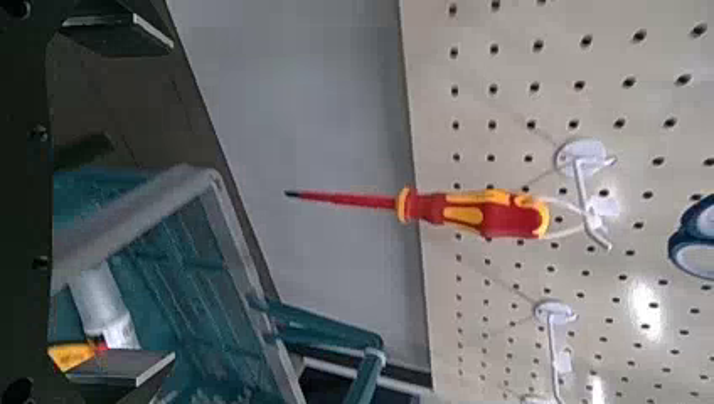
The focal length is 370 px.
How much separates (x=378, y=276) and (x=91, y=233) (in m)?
0.346

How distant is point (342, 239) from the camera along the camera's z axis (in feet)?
1.544

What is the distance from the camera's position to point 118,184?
267 mm

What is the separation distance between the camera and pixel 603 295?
342 millimetres

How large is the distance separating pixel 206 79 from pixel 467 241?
33.7 cm

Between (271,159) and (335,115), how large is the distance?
0.367 feet

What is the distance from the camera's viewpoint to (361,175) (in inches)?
15.94

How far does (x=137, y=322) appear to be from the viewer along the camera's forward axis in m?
0.372

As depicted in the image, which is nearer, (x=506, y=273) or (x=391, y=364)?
(x=506, y=273)

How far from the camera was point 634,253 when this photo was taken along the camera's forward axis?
1.014 ft

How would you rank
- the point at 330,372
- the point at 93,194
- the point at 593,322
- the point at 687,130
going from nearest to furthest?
the point at 687,130 → the point at 93,194 → the point at 593,322 → the point at 330,372

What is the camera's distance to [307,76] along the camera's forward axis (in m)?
0.362

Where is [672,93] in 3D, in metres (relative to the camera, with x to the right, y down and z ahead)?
(0.207, -0.075, 0.240)

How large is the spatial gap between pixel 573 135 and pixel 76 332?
444mm

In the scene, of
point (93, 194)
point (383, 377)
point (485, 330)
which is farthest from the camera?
point (383, 377)

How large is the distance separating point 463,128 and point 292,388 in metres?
0.305

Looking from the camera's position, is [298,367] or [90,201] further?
[298,367]

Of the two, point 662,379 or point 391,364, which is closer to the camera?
point 662,379

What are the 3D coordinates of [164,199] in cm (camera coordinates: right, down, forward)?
(-12.0, -0.4, 22.3)

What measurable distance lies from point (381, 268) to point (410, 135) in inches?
7.55

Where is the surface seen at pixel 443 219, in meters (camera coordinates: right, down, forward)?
(0.059, 0.009, 0.258)

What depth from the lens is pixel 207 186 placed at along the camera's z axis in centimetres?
25.7

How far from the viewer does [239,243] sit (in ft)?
0.942
